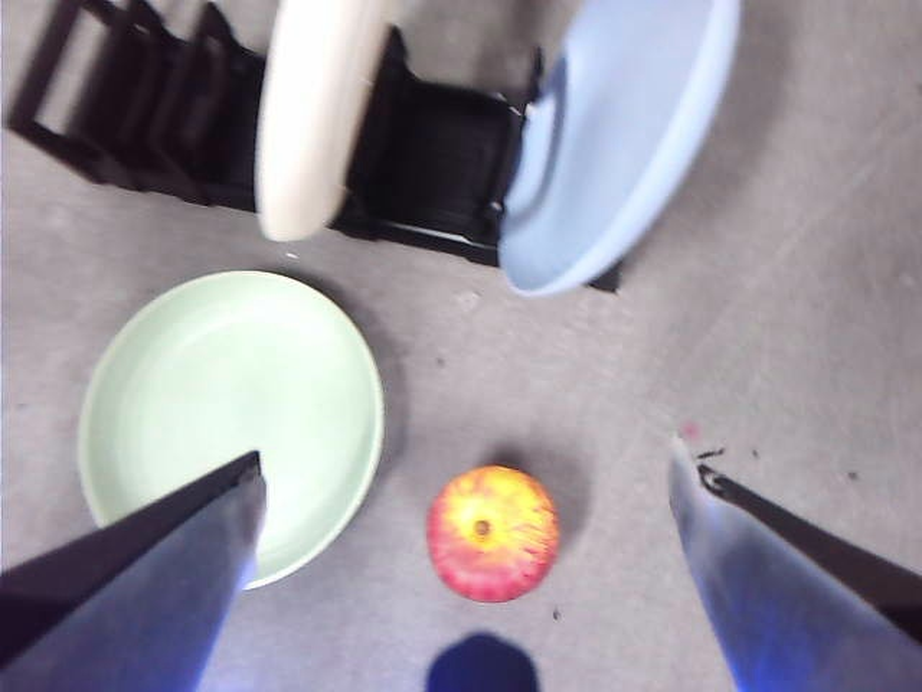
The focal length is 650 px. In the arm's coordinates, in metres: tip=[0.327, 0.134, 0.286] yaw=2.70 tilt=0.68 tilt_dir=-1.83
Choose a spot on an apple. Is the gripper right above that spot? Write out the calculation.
Apple: at (493, 531)
Going straight down, the gripper lands at: (525, 511)
Gap right in the image ≈ -0.017 m
Gap up in the image ≈ -0.009 m
Image right, in the arm's axes = (cos(yaw), sin(yaw)) = (cos(2.70), sin(2.70)) = (-0.904, 0.427)
Image up, in the arm's axes = (-sin(yaw), cos(yaw)) = (-0.427, -0.904)
Move = gap right × image right + gap up × image up = -0.017 × (-0.904, 0.427) + (-0.009) × (-0.427, -0.904) = (0.019, 0.001) m
New position = tip + move = (0.327, 0.134) + (0.019, 0.001) = (0.346, 0.135) m
Length of the move = √(0.019² + 0.001²) = 0.019 m
Lined up (within 0.02 m)? 0.019 < 0.02, so yes
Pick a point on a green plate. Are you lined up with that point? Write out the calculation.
Green plate: at (229, 404)
Going straight down, the gripper lands at: (525, 511)
Gap right in the image ≈ -0.199 m
Gap up in the image ≈ 0.071 m
Image right, in the arm's axes = (cos(yaw), sin(yaw)) = (cos(2.70), sin(2.70)) = (-0.904, 0.427)
Image up, in the arm's axes = (-sin(yaw), cos(yaw)) = (-0.427, -0.904)
Move = gap right × image right + gap up × image up = -0.199 × (-0.904, 0.427) + 0.071 × (-0.427, -0.904) = (0.150, -0.149) m
New position = tip + move = (0.327, 0.134) + (0.150, -0.149) = (0.477, -0.015) m
Length of the move = √(0.150² + (-0.149)²) = 0.211 m
Lined up (within 0.02 m)? 0.211 ≥ 0.02, so no
